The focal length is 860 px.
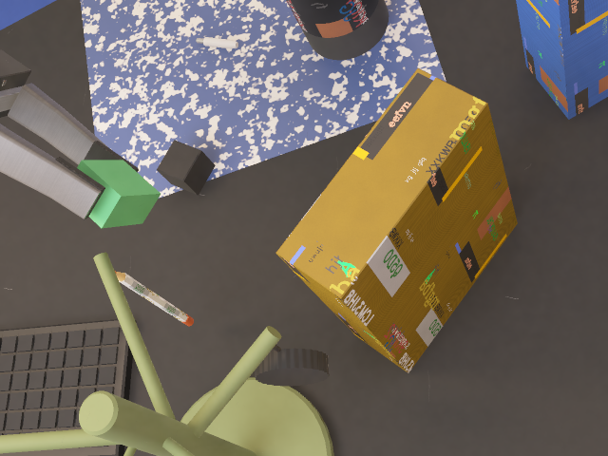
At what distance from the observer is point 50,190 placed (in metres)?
0.57

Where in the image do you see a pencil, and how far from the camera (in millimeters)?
(154, 298), 706 millimeters

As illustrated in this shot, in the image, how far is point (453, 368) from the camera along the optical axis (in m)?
0.72

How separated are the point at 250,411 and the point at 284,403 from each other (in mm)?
32

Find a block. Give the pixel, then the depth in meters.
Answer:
(120, 193), 0.581 meters

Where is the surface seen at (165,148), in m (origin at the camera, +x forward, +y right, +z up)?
(0.898, -0.145, 0.083)

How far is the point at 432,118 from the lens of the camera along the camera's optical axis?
0.57 m

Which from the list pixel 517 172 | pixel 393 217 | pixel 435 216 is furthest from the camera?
pixel 517 172

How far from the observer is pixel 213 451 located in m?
0.64

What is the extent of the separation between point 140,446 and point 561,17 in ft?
1.40

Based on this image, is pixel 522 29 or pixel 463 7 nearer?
pixel 522 29

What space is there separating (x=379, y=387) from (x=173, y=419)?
8.10 inches

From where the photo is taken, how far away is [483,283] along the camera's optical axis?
0.74 metres

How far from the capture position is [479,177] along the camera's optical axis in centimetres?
62.0

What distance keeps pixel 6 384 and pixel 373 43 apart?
493mm

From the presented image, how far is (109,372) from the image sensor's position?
0.80 metres

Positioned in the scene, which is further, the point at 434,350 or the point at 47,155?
the point at 434,350

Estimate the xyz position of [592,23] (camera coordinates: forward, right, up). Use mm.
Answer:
(657, 221, 157)

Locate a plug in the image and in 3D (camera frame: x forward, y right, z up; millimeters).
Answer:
(218, 43), at (919, -92, 198)

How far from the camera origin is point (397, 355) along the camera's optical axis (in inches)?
26.83
